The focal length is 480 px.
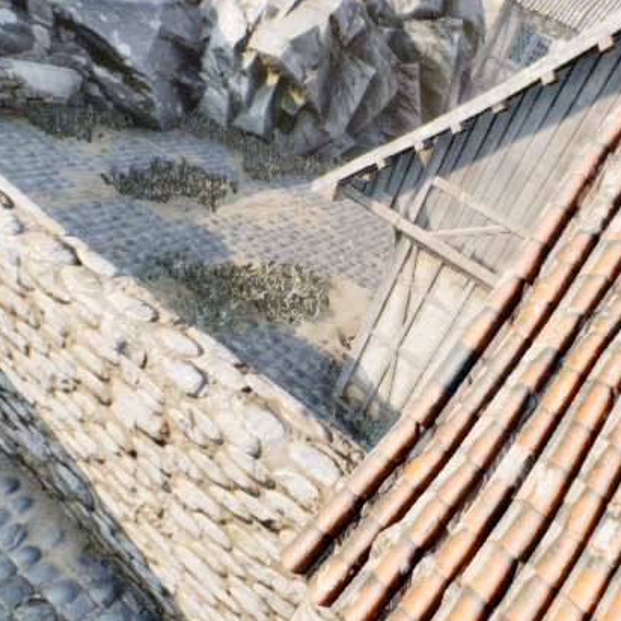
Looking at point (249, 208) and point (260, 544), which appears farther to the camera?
point (249, 208)

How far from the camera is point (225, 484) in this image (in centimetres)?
295

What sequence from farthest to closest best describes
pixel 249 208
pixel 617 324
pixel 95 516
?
1. pixel 249 208
2. pixel 95 516
3. pixel 617 324

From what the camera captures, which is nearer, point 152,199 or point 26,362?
point 26,362

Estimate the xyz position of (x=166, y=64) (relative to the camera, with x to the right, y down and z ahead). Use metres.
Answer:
(-3.55, -6.20, 13.37)

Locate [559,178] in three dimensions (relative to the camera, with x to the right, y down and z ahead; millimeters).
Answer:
(2330, -1215, 4341)

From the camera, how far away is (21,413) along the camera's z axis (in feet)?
15.4

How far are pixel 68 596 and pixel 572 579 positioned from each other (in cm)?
441

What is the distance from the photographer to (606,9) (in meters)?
17.0

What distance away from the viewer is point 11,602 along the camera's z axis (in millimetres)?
4323

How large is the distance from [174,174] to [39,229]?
813 centimetres

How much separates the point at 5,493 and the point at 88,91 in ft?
34.3

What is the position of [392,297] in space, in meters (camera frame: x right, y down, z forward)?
(1.08, -0.15, 6.10)

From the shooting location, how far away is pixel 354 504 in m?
2.16

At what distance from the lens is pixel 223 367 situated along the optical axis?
118 inches

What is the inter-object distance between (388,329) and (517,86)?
10.4 ft

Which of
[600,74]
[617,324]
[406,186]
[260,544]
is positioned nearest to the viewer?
[617,324]

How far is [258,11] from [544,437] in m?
15.3

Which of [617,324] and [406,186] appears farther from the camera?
[406,186]

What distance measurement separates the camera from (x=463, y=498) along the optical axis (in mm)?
2073

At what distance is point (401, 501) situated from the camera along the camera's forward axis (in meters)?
2.13

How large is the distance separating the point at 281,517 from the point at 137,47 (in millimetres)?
12711

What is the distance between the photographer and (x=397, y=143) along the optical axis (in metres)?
4.94
